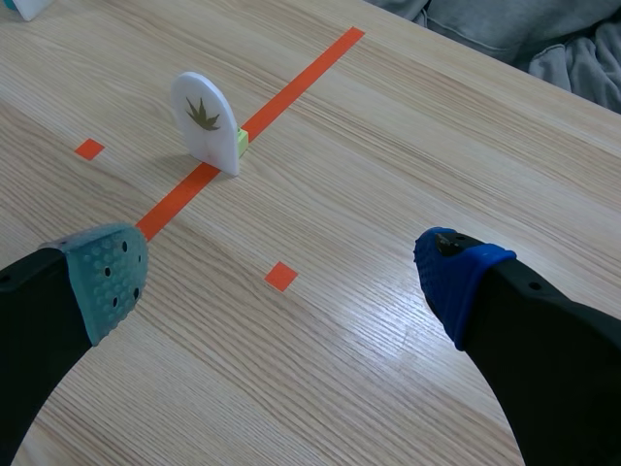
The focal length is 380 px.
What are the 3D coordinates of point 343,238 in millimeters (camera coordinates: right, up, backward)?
(24, -6, -333)

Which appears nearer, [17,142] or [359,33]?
[17,142]

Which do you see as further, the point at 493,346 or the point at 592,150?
the point at 592,150

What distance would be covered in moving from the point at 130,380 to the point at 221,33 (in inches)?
15.46

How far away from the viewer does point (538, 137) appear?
0.421 m

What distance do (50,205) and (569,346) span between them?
0.372 meters

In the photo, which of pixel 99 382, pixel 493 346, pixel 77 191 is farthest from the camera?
pixel 77 191

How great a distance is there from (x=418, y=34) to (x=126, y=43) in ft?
1.178

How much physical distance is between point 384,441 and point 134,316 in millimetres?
202

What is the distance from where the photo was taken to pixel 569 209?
0.375 m

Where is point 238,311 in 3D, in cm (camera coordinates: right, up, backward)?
(-6.0, -6.2, -29.3)

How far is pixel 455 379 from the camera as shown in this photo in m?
0.284

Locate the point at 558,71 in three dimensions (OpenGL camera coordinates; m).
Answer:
(0.379, 0.251, -0.587)

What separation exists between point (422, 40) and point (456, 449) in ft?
1.510

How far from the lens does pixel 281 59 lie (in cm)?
44.1

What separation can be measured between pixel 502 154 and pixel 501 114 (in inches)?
2.50

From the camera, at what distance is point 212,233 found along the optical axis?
32.2 centimetres

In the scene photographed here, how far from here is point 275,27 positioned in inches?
18.44

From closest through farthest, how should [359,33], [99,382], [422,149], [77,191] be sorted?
[99,382]
[77,191]
[422,149]
[359,33]

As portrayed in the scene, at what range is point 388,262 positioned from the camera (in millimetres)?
326

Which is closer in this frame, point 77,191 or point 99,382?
point 99,382

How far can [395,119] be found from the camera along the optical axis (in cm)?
41.1

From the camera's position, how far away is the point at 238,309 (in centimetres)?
29.3
